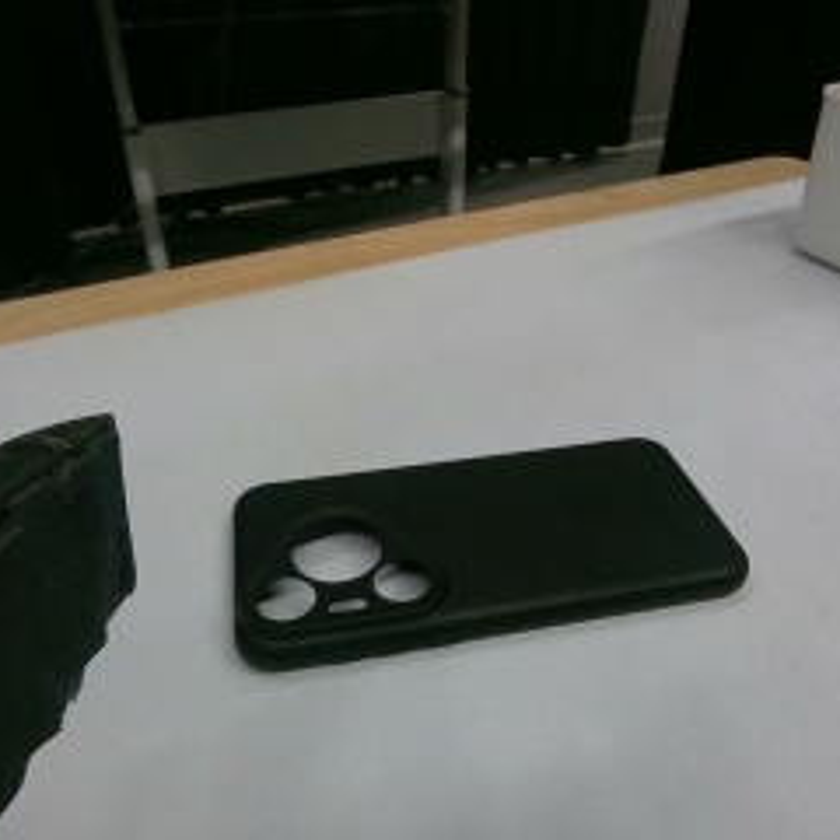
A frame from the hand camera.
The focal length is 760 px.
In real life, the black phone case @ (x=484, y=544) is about 16.1 cm long.
